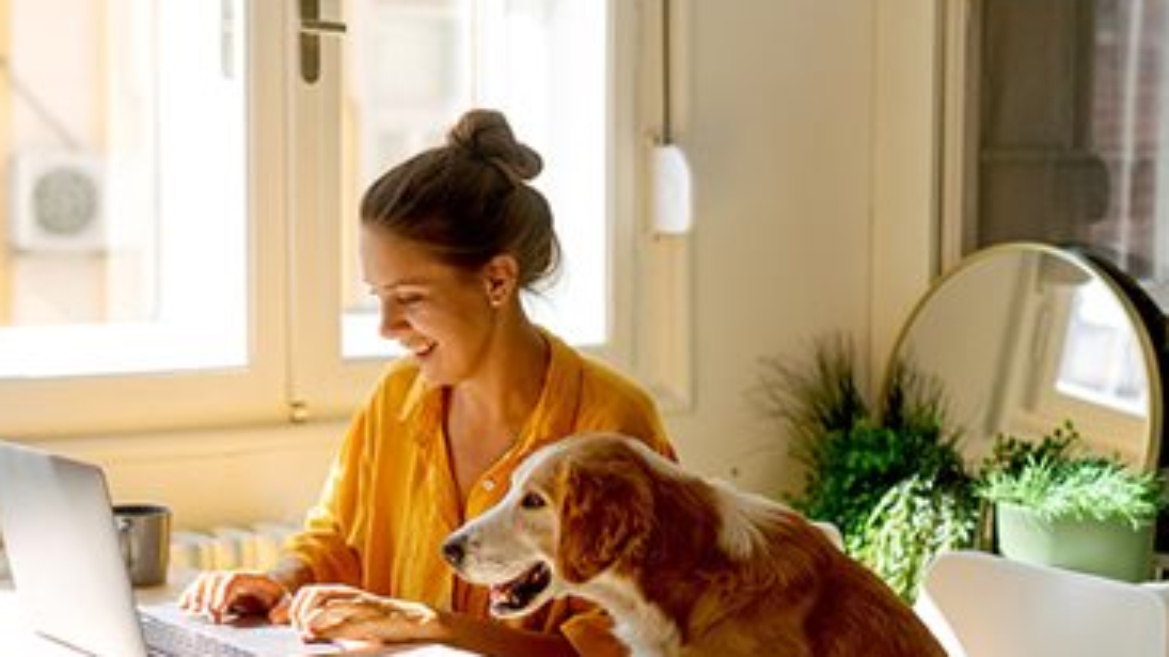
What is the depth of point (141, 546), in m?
2.770
